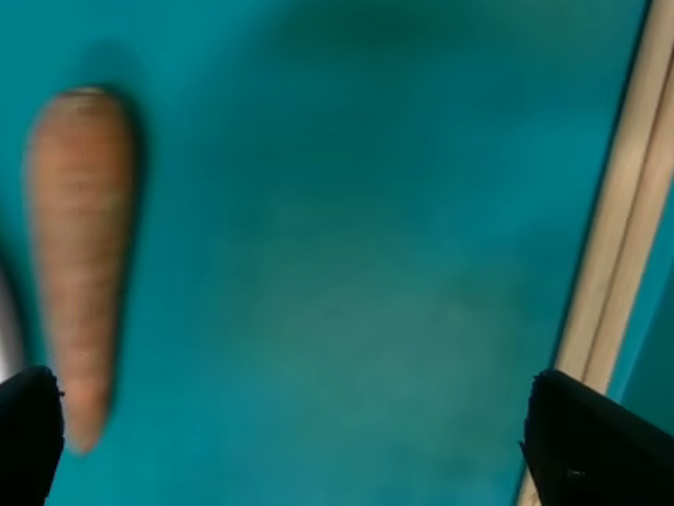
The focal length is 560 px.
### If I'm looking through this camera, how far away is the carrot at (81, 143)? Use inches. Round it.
6

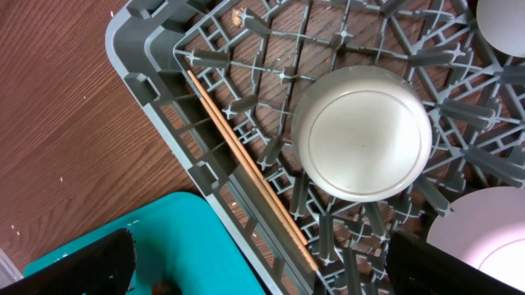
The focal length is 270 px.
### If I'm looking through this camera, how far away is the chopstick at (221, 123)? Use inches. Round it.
12

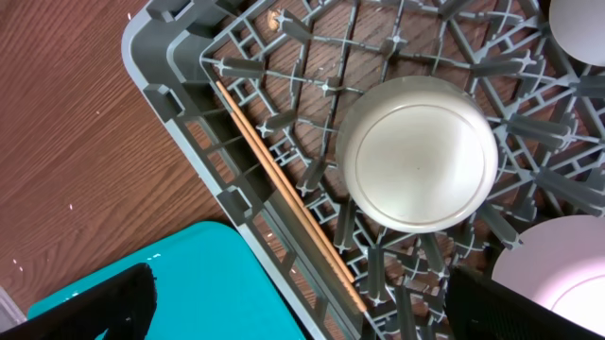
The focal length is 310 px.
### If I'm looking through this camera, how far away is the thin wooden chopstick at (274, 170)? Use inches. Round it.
12

